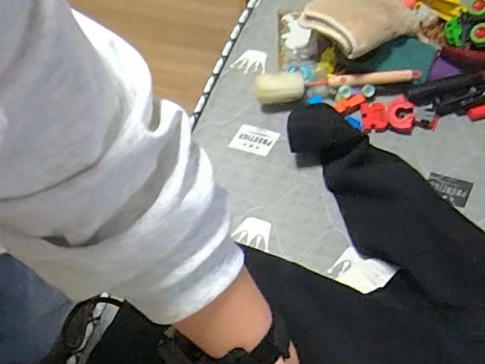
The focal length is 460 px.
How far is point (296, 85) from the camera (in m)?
0.740
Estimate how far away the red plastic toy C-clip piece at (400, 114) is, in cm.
75.0
